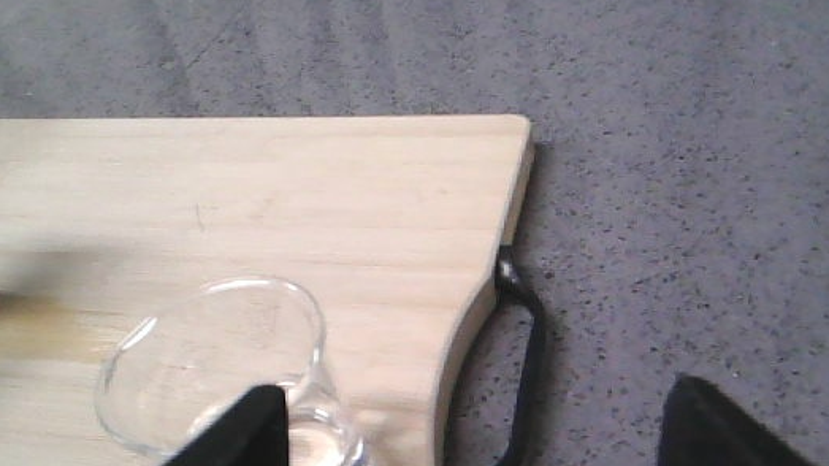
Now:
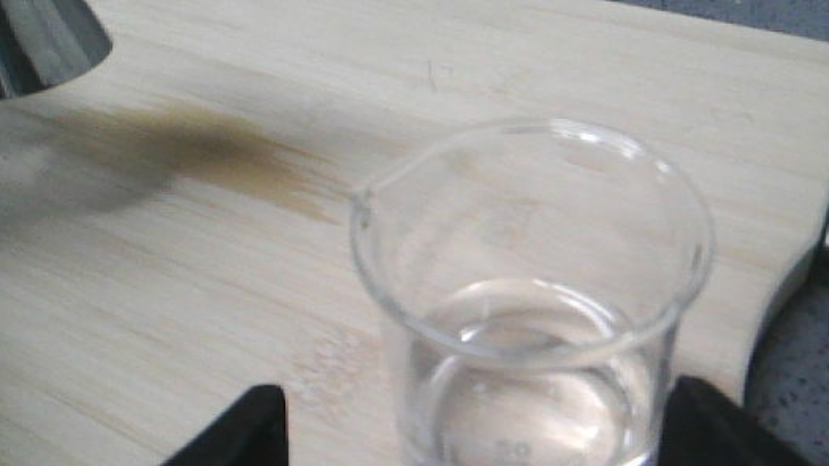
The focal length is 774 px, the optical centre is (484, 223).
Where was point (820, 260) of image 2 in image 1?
[502, 288]
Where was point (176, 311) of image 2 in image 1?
out of view
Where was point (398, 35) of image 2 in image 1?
[170, 188]
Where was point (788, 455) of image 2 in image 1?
on the gripper
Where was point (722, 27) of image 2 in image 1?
[425, 120]
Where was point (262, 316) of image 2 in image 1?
[82, 453]
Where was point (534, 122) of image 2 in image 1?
[285, 237]
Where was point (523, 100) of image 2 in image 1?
[275, 220]
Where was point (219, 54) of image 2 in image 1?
[18, 244]
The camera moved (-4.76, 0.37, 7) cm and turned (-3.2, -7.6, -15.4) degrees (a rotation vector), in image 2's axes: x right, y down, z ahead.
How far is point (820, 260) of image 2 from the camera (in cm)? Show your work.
Match in image 1: (502, 288)
Lens distortion: small
With the camera's turn undone = (502, 288) rotated by (3.2, 7.6, 15.4) degrees = (592, 262)
Parallax in x = 592 - 820 = -228 px
Pixels from centre = 592 - 484 = 108 px
Depth = (focal length × move right - pixels from centre × move ahead) / parallax = (774 × (-4.76) - 108 × 7) / (-228) = (-3684.24 - 756) / (-228) = -4440.24 / (-228) = 19.5 cm
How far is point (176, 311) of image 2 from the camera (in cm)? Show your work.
Match in image 1: out of view, so can't triangulate
Estimated depth ≈ 17.5 cm
